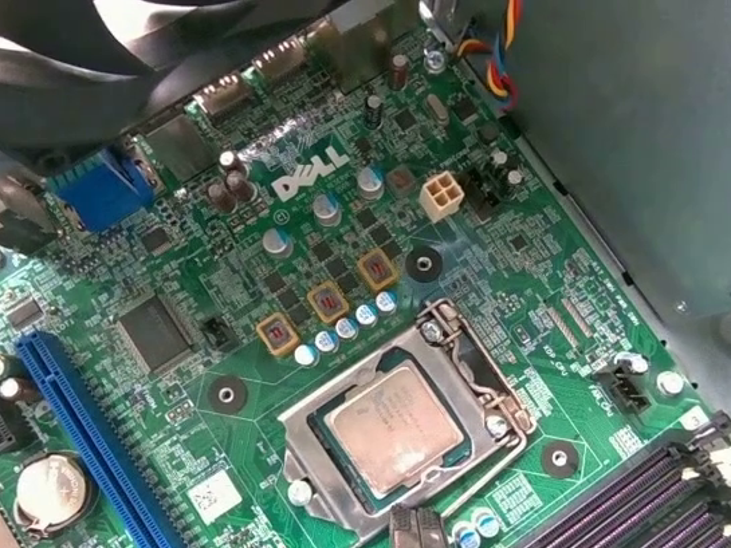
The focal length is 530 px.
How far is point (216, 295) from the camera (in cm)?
17.0
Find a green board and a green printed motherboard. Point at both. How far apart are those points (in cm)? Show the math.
Green board: at (546, 307), depth ≈ 17.3 cm
Green printed motherboard: at (188, 312), depth ≈ 16.9 cm
Difference in the image plane ≈ 11.5 cm
Depth difference = 17.3 - 16.9 = 0.4 cm
Straight-line distance = sqrt(difference in the image plane^2 + depth difference^2) = sqrt(11.5^2 + 0.4^2) = 11.5 cm
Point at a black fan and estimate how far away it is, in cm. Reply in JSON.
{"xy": [54, 75], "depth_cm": 10.9}
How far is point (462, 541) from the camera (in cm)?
16.1
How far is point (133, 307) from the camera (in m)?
0.17
